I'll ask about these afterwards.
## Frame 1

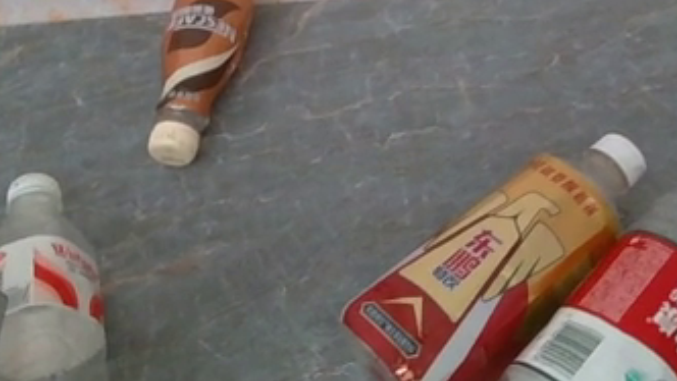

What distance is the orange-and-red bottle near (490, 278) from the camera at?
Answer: 37.4 cm.
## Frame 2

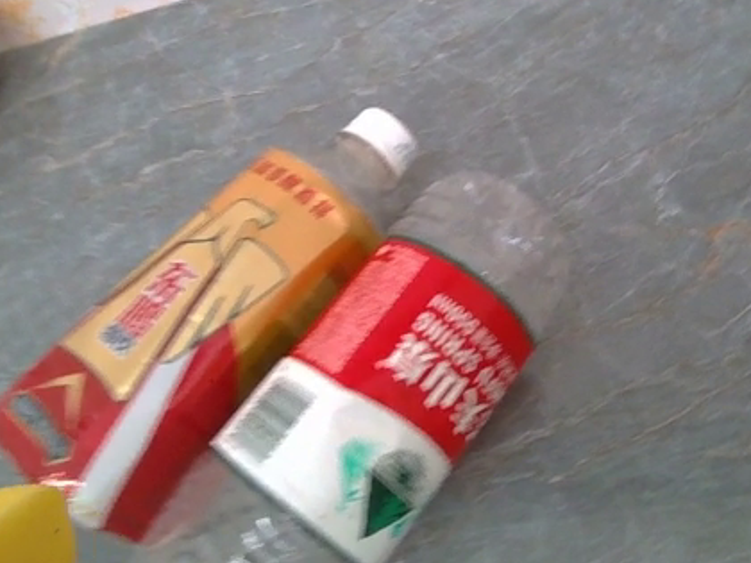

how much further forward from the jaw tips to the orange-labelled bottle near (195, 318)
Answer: Still 13.0 cm.
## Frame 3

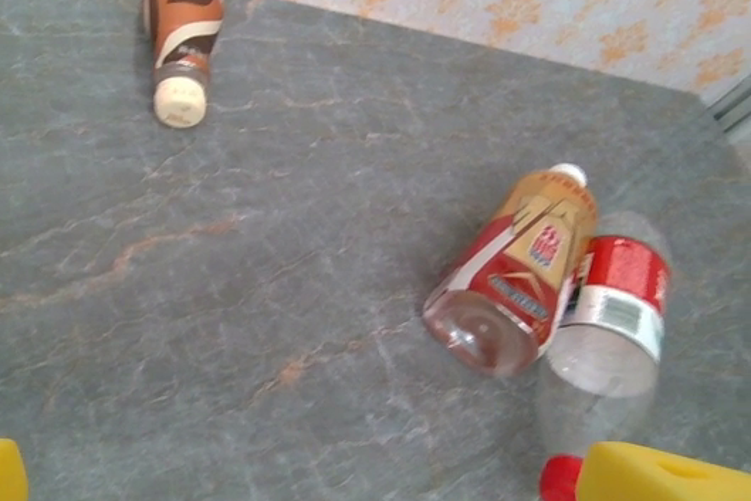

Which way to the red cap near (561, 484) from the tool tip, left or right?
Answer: Right!
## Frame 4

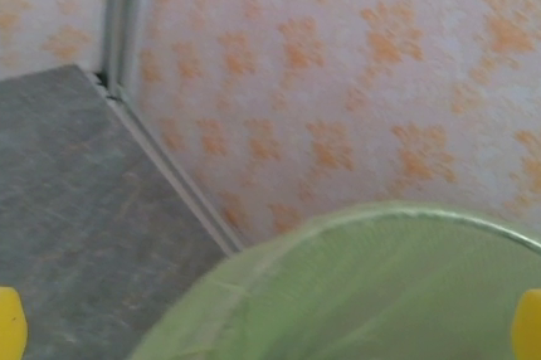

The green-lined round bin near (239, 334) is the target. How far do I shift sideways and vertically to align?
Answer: Just 1.1 cm left and 8.3 cm down.
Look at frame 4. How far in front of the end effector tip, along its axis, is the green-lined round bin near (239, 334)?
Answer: 6.8 cm ahead.
